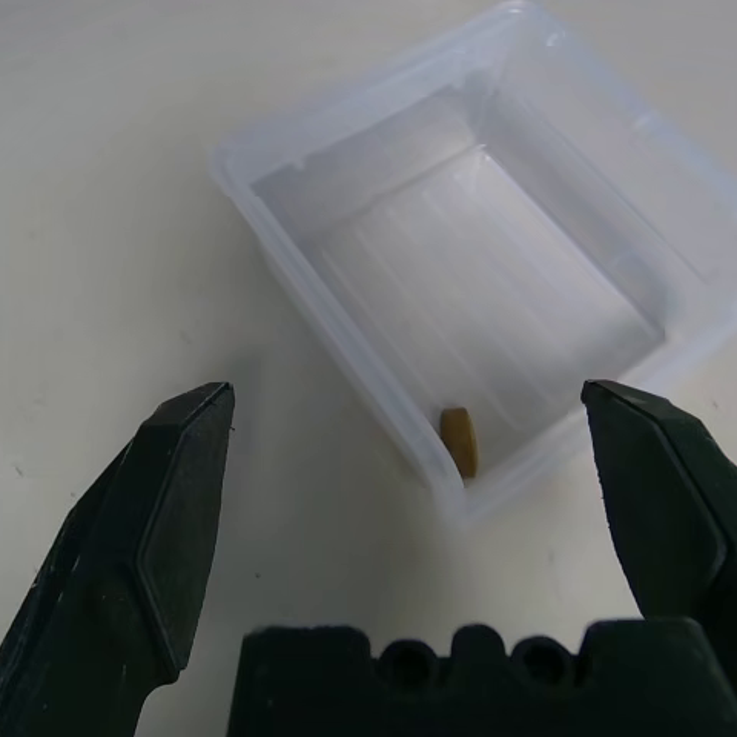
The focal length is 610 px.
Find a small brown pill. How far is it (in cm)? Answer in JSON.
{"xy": [459, 438], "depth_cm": 16.8}
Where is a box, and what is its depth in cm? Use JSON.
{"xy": [495, 261], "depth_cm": 19.5}
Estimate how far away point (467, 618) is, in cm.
15.2
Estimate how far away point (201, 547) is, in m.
0.101
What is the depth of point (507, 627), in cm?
15.1
